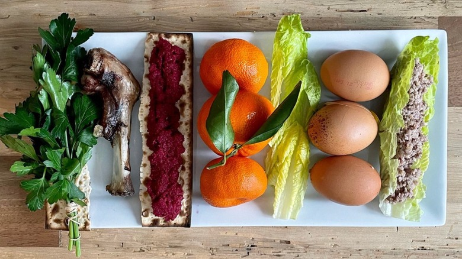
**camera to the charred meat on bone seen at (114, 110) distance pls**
roughly 0.421 m

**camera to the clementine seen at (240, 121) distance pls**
roughly 0.388 m

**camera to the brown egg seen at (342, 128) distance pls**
roughly 0.399 m

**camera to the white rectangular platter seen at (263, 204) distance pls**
roughly 0.437 m

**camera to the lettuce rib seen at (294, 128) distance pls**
roughly 0.427 m

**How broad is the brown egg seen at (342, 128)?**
roughly 0.044 m

